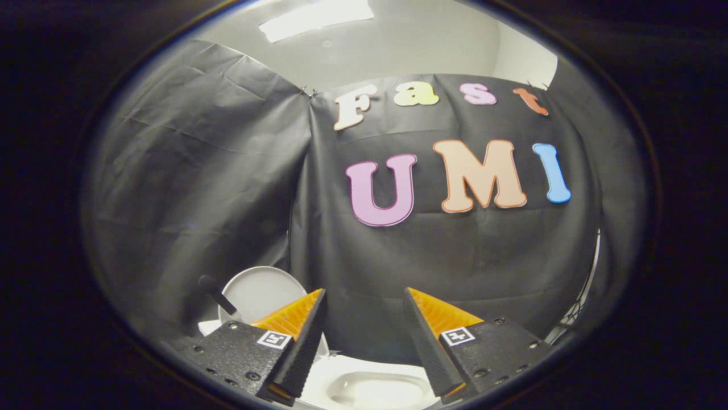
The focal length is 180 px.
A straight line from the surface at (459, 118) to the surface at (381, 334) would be 112.7cm long.
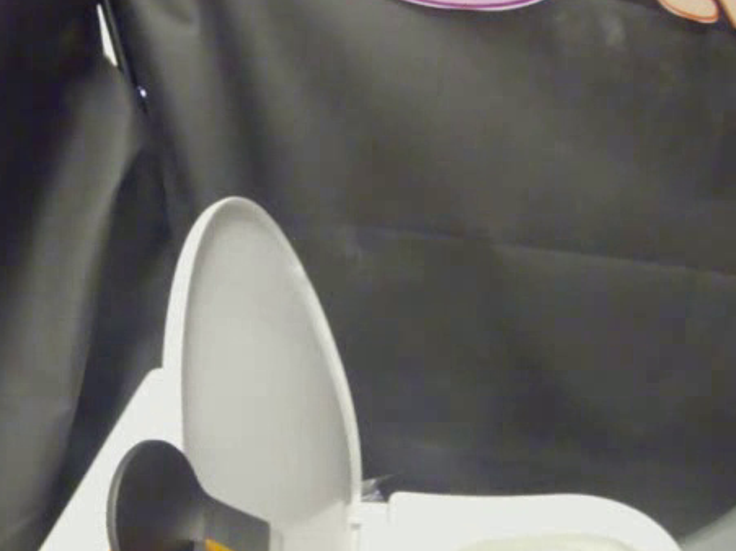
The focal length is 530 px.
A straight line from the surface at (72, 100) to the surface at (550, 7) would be 56.3cm long.
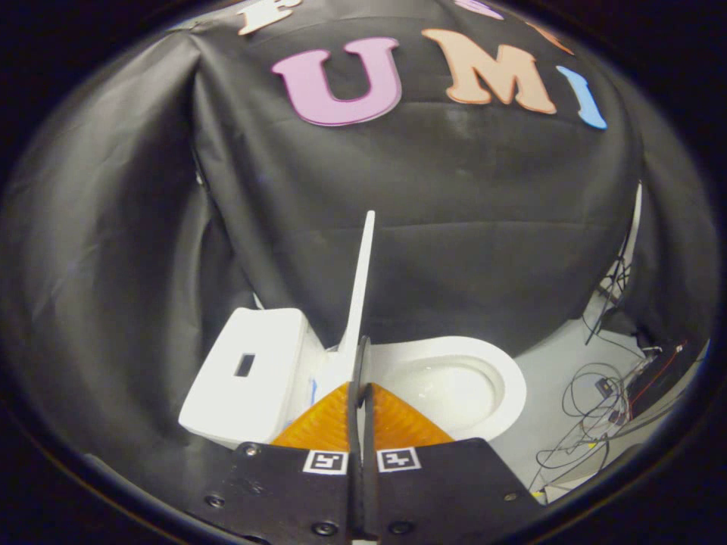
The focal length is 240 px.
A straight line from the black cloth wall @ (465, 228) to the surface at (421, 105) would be 38.9cm long.
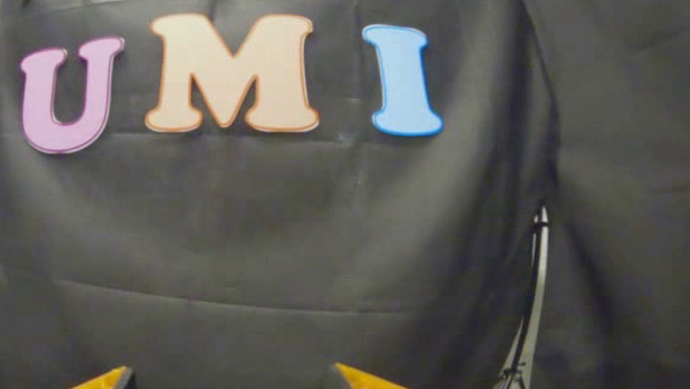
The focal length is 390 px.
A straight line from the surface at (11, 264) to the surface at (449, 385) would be 107.5cm long.
